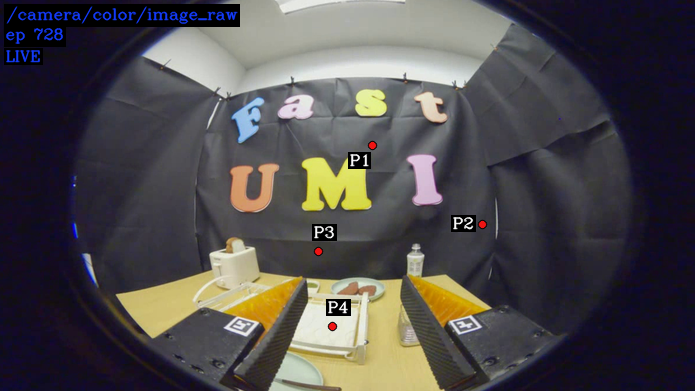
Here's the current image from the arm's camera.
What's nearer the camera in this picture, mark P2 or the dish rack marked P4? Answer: The dish rack marked P4.
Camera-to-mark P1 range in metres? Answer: About 0.990m.
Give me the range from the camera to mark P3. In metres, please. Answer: About 0.890m.
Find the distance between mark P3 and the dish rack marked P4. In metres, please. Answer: About 0.555m.
